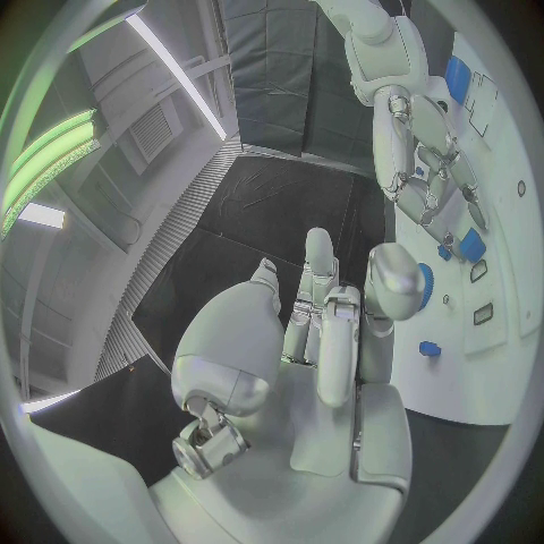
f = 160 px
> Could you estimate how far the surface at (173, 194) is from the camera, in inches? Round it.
56 in
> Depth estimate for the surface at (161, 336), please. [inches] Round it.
29 in
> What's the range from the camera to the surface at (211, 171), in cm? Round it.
136 cm
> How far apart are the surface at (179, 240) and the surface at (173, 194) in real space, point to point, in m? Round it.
0.68 m
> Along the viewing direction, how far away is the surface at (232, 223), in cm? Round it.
102 cm
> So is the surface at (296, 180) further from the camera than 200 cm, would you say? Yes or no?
no
